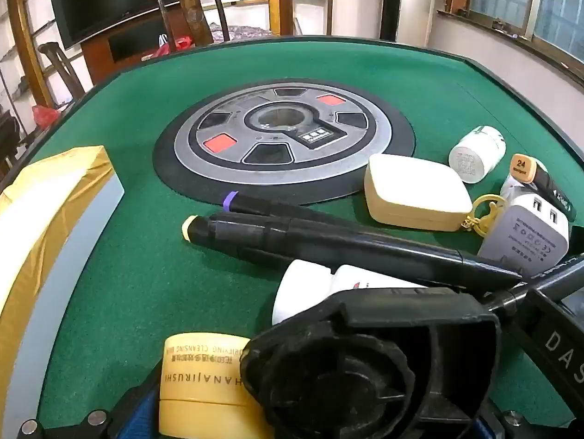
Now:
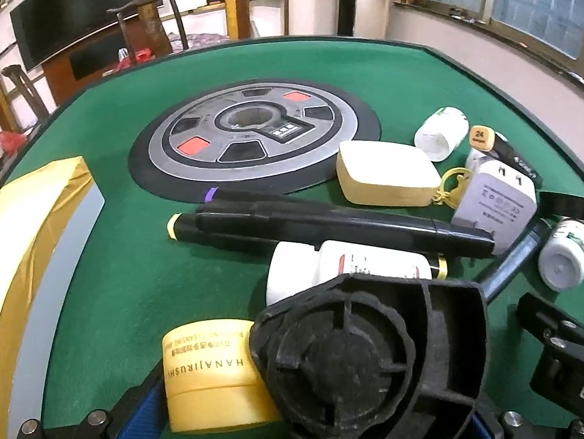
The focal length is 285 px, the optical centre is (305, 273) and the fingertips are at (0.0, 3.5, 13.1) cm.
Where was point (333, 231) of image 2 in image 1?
[350, 255]
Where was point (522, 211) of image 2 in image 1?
[554, 250]
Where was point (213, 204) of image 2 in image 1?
[229, 211]
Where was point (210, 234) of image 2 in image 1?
[223, 243]
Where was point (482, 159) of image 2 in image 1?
[518, 189]
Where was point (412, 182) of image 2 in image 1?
[441, 206]
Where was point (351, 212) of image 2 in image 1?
[372, 235]
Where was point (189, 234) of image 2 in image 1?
[202, 239]
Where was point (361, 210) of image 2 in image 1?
[384, 232]
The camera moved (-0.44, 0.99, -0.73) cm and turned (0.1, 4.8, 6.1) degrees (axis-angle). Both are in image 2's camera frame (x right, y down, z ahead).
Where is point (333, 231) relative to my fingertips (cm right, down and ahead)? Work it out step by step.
In image 1: (350, 255)
Lens distortion: small
Without the rotation = (350, 255) rotated by (-0.1, -4.8, -6.1) degrees = (324, 252)
Parallax in y = 252 - 231 = 21 px
Pixels from centre = 252 - 273 = -21 px
Depth = (focal length × move down - pixels from centre × move ahead) / parallax = (285 × 0.99 - (-21) × (-0.73)) / 21 = (282.15 - 15.33) / 21 = 266.82 / 21 = 12.7 cm
Right of the camera = (x - centre x) × depth / focal length = (333 - 305) × 12.7 / 285 = 1.2 cm
Down from the camera = (y - centre y) × depth / focal length = (231 - 273) × 12.7 / 285 = -1.9 cm
From the fingertips = (right, down, depth) - fingertips = (1.2, -1.9, 12.7) - (0.0, 3.5, 13.1) = (1.2, -5.4, -0.4) cm
Between the fingers? no
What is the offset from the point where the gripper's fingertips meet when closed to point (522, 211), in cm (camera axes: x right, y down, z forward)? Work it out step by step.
In image 1: (554, 250)
Lens distortion: too large to triangulate
Depth ≈ 11.7 cm
Right of the camera ≈ 11.7 cm
Down from the camera ≈ -3.3 cm
From the fingertips = (right, down, depth) - fingertips = (11.7, -3.3, 11.7) - (0.0, 3.5, 13.1) = (11.7, -6.8, -1.4) cm
Between the fingers? no
